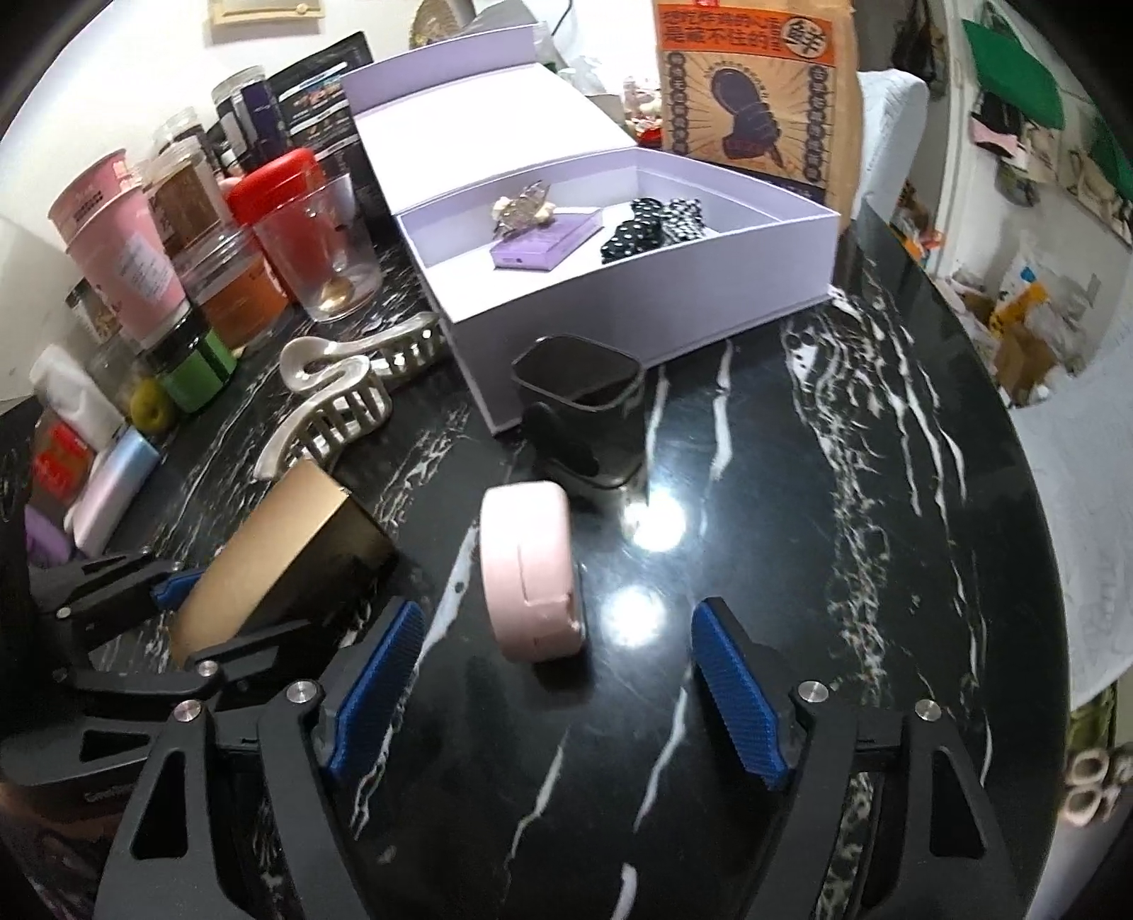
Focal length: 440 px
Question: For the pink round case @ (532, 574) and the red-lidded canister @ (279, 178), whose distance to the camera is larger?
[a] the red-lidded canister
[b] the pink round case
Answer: [a]

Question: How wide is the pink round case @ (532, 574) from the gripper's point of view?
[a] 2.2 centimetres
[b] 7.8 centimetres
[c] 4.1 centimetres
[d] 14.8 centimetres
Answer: [a]

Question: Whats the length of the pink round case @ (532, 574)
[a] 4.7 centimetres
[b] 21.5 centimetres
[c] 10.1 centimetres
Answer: [a]

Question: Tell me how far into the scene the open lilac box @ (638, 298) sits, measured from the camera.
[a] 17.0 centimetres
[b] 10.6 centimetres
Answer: [a]

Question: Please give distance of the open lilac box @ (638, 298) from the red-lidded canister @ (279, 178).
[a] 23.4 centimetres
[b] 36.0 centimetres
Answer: [b]

